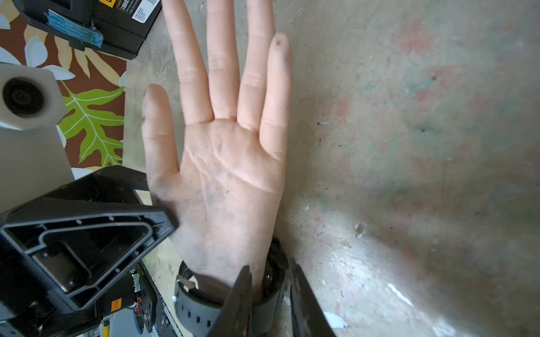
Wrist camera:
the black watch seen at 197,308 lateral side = left
